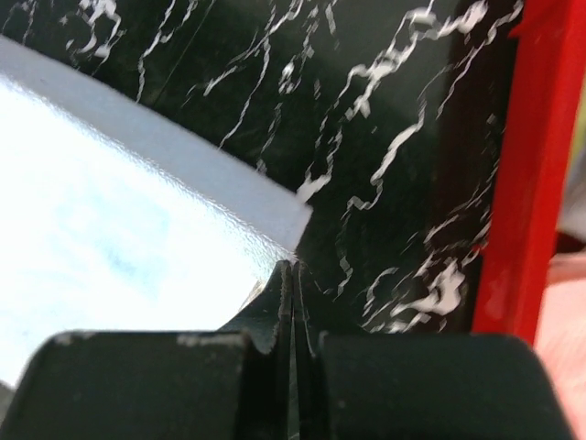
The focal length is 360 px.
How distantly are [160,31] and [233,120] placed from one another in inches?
3.11

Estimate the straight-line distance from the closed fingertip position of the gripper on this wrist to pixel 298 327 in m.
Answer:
0.065

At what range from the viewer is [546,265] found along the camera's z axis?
182 millimetres

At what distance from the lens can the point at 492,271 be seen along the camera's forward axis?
0.779 ft

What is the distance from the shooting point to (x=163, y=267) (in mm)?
263

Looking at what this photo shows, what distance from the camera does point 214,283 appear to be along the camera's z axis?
0.264 meters

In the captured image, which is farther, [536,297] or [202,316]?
[202,316]

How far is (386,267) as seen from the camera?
0.264 metres

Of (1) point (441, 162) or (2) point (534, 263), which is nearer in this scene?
(2) point (534, 263)

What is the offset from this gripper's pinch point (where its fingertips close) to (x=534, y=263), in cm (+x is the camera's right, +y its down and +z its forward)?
(12.4, 0.1, 3.4)

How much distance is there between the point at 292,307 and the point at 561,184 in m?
0.161

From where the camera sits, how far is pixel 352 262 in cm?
26.4

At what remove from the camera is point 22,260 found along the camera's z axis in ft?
0.872

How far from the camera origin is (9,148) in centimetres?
24.5

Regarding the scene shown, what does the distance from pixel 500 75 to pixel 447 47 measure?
4.2 centimetres

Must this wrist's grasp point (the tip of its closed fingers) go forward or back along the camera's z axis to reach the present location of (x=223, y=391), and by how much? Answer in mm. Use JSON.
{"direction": "back", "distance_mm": 118}

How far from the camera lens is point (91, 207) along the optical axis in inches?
10.05

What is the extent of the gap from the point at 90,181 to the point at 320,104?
17.0 centimetres

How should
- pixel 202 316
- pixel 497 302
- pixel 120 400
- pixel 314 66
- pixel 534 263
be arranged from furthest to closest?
1. pixel 202 316
2. pixel 314 66
3. pixel 497 302
4. pixel 534 263
5. pixel 120 400

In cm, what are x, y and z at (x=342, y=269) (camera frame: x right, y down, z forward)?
(3.4, 3.4, 26.5)

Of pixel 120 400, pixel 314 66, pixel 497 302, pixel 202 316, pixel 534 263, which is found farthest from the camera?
pixel 202 316

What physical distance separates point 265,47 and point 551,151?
187mm

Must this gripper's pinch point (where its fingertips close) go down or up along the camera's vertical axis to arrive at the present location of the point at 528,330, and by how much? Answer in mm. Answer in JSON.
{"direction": "down", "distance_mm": 37}

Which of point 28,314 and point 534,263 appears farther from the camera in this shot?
point 28,314

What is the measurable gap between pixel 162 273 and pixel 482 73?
0.269 m

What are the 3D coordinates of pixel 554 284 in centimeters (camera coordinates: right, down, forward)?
(15.7, 3.7, 21.7)

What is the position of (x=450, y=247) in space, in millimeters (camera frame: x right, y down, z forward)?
(112, 17, 262)
